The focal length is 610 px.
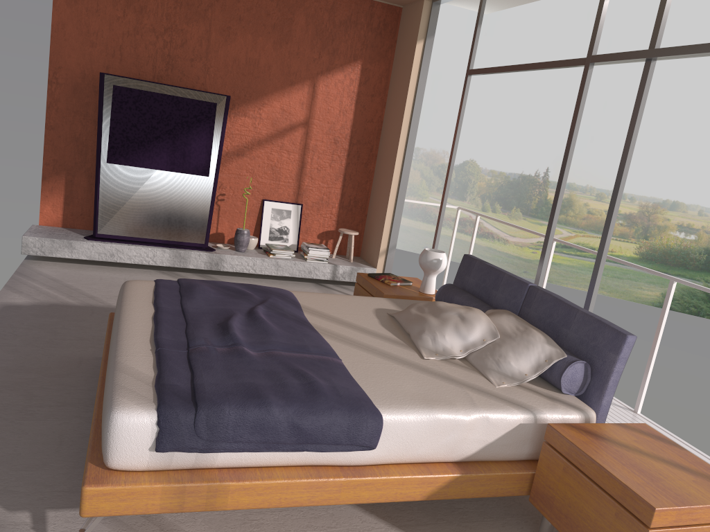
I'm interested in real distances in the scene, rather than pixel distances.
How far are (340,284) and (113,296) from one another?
261 cm

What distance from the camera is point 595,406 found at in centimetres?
307

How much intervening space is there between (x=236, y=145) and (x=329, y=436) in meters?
4.80

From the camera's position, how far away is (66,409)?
3265 mm

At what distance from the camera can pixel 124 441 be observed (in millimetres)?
2228

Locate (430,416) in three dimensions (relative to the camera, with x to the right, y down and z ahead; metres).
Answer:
(0.33, 0.65, 2.63)

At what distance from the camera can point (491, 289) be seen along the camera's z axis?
4093 mm

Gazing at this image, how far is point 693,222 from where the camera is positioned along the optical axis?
20.7 meters

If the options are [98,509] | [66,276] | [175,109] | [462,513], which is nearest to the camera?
[98,509]

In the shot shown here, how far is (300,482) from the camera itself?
243cm

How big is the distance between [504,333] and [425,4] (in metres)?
4.27

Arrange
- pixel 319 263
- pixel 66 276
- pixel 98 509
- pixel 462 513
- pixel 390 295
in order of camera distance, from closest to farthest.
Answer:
pixel 98 509, pixel 462 513, pixel 390 295, pixel 66 276, pixel 319 263

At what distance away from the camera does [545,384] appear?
126 inches

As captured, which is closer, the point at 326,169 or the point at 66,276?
the point at 66,276

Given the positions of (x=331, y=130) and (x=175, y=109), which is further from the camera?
(x=331, y=130)

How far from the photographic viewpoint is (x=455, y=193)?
2342cm

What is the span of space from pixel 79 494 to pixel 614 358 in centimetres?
253

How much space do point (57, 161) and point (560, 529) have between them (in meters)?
5.66

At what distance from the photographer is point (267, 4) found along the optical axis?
640 cm

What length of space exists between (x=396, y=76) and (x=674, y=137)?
17.3m

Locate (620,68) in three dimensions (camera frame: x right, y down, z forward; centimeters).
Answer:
(901, -670, 2089)

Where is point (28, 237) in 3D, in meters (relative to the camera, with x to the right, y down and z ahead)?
(-3.02, -0.27, 5.70)
